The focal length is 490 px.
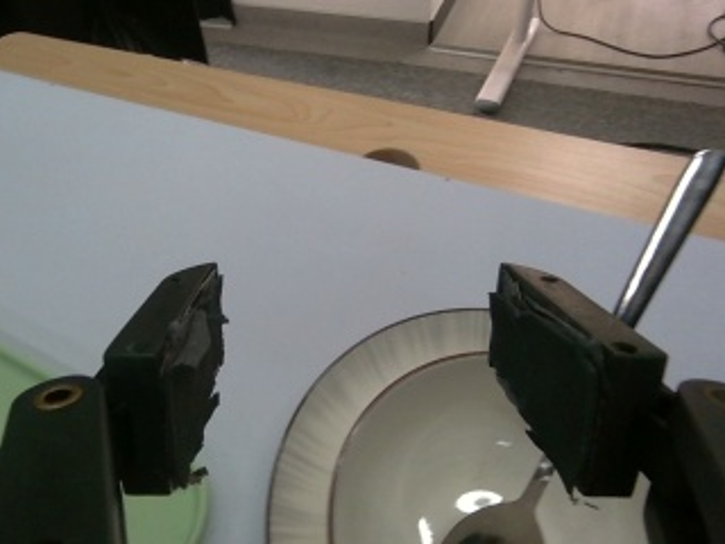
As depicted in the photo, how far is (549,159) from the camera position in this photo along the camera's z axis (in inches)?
15.05

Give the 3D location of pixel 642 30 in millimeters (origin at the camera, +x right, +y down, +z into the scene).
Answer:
(859, -747, 1600)

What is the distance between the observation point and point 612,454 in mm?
74

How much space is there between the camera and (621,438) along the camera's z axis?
7.3 centimetres

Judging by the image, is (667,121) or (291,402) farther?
(667,121)

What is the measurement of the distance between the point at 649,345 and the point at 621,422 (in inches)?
0.45

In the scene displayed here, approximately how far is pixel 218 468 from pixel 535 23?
1788 mm

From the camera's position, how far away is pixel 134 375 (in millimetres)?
66

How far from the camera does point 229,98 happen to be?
458 mm

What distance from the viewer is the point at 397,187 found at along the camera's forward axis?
13.52 inches

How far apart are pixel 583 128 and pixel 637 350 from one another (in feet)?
4.82

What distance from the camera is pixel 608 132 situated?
1.36 m

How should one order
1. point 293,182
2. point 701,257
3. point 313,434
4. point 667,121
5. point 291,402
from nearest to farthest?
point 313,434 → point 291,402 → point 701,257 → point 293,182 → point 667,121

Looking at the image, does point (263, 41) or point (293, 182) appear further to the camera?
point (263, 41)

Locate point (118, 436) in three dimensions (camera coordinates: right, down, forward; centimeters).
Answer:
(-3.5, 2.4, 6.7)

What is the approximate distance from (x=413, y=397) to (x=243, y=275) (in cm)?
15.7

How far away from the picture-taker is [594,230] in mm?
314

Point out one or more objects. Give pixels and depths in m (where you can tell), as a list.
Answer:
- bowl [381,452]: 0.180 m
- metal spoon [669,232]
